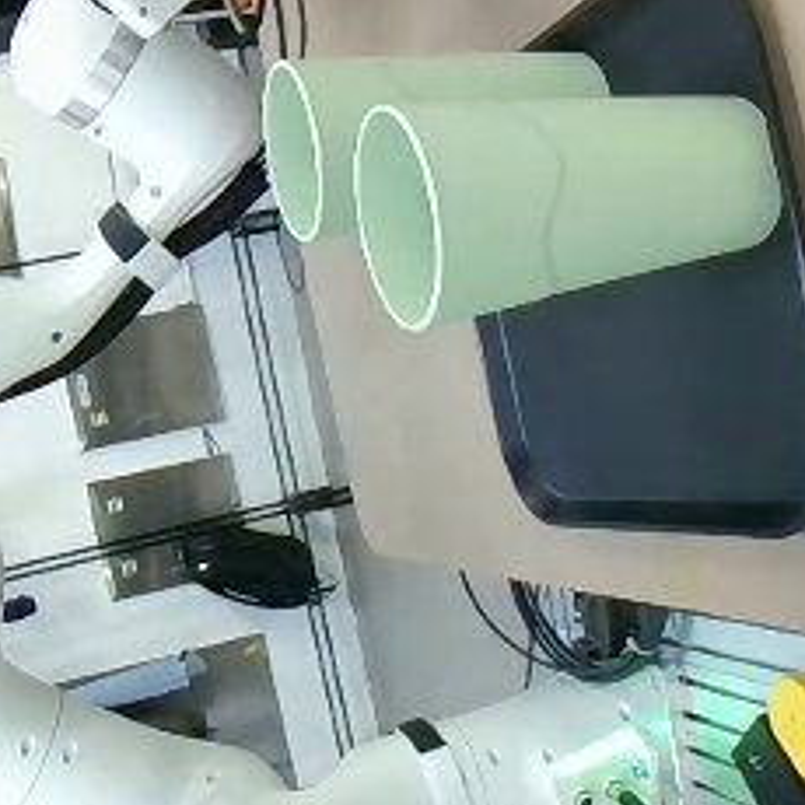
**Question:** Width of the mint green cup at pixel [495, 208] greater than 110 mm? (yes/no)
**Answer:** No.

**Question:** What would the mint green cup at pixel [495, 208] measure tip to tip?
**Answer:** ~170 mm.

